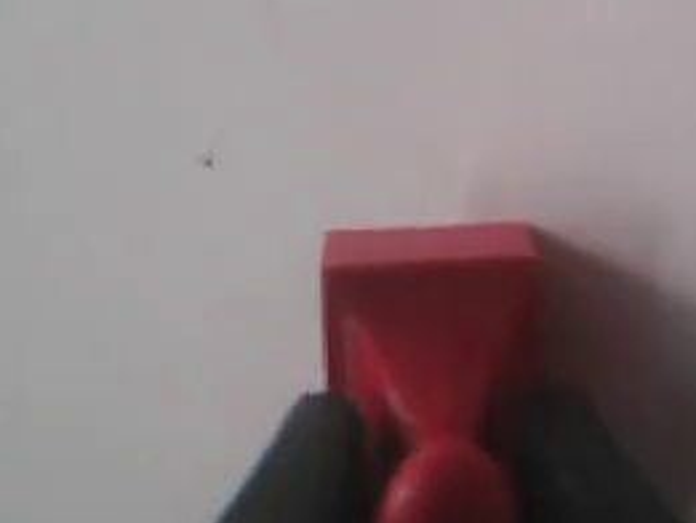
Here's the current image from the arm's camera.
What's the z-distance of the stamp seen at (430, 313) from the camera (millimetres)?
Close to 114 millimetres.
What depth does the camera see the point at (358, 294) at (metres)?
Roughly 0.116 metres.
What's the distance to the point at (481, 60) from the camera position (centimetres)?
The depth is 13.4 centimetres.
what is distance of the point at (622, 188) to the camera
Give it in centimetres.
It's 12.5 centimetres away.
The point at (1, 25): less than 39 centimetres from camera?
Yes.
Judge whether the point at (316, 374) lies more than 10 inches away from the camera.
No.
